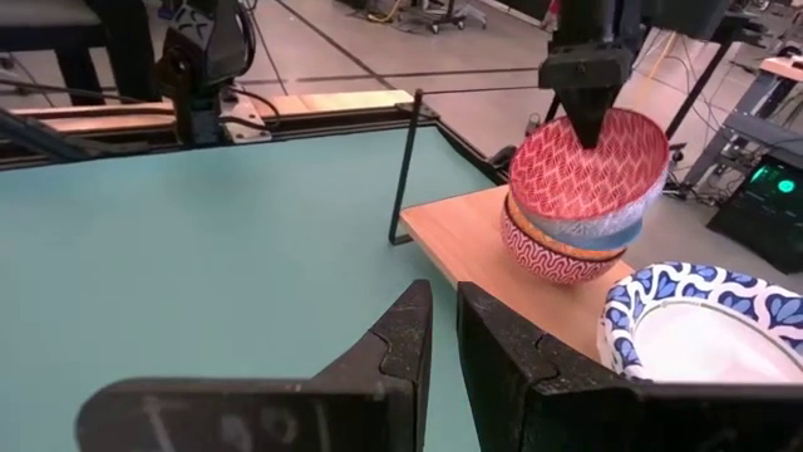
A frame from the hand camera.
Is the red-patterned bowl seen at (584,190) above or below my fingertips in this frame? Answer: The red-patterned bowl seen at (584,190) appears above the fingertips in the frame.
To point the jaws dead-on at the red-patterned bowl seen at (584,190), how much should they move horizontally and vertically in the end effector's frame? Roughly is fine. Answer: The in-plane displacement from the gripper axis to the red-patterned bowl seen at (584,190) amounts to 14 centimeters to the right and 4 centimeters down.
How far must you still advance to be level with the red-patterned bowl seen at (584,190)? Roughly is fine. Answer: Approximately 25 centimeters.
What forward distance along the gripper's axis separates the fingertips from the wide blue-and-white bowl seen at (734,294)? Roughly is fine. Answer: The wide blue-and-white bowl seen at (734,294): 20 centimeters.
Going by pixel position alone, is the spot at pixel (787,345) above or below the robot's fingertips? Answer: The spot at pixel (787,345) appears below the robot's fingertips in the picture.
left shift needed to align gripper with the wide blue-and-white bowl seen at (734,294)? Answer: No.
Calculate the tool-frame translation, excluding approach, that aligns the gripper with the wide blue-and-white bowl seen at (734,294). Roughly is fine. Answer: It's 26 centimeters to the right and 11 centimeters down in the gripper's frame.
